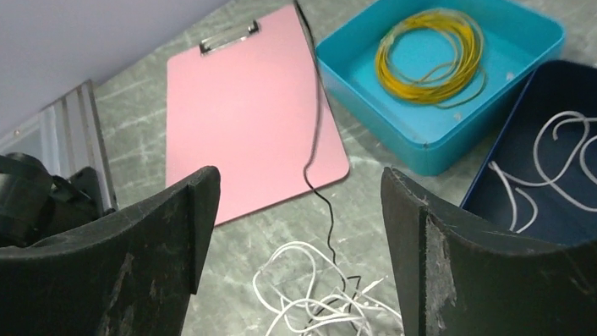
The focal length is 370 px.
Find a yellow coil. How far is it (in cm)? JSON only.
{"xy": [429, 90], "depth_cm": 39.0}
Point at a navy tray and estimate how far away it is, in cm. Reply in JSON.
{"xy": [592, 90], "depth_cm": 31.6}
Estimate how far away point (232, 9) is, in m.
0.608
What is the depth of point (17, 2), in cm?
49.1
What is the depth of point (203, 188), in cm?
12.7
